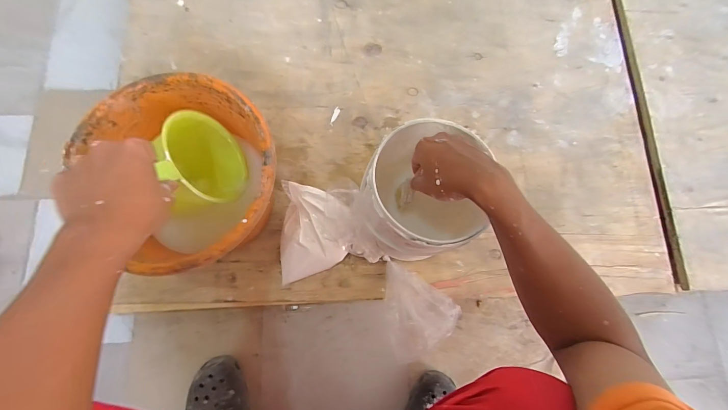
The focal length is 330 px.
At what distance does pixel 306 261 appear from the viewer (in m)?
0.563

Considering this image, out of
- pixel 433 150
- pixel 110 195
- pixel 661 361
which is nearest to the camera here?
pixel 110 195

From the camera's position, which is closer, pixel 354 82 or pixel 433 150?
pixel 433 150

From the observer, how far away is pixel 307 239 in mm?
567

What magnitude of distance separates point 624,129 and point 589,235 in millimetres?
259

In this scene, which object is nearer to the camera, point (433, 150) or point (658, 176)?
point (433, 150)

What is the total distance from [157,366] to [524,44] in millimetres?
1004

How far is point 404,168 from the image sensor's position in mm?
556

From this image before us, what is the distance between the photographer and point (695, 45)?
2.285 feet

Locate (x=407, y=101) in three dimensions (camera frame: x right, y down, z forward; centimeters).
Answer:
(8.9, -21.2, 67.3)

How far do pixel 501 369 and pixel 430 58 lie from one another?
23.52 inches

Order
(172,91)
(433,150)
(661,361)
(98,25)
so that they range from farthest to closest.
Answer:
(98,25) → (661,361) → (172,91) → (433,150)

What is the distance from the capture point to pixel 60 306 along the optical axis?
0.743ft

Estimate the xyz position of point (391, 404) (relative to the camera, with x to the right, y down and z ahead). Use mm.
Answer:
(52, 381, 627)

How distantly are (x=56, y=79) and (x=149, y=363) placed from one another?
0.664 metres

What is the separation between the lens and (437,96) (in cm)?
68.2

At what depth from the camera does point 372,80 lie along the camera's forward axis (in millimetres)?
680

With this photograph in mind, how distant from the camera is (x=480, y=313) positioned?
67.7 cm

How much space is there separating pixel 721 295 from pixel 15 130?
1507 millimetres

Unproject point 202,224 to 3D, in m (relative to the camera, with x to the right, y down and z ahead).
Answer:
(-0.278, 0.034, 0.564)

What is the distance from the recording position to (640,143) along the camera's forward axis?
2.190 ft

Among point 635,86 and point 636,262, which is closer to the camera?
point 636,262

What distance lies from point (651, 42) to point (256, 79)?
33.51 inches
